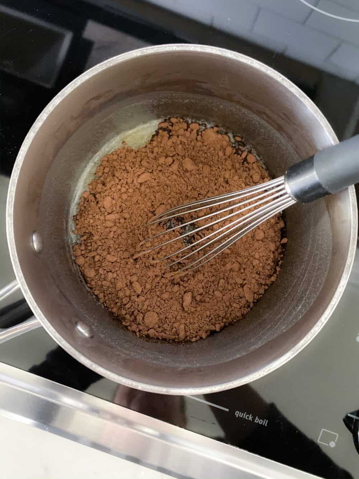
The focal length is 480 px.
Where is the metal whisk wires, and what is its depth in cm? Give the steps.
Location: (211, 231)
Opposite edges: (133, 257), (285, 190)
Span in the image = sqrt((285 - 133)**2 + (257 - 190)**2) = 166 px
Physical span ~ 8.5 cm
Distance = focal length * physical span / span in the image = 480 * 8.5 / 166 = 24.6 cm
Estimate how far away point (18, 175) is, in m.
0.197
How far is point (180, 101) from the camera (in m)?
0.249
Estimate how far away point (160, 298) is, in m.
0.243
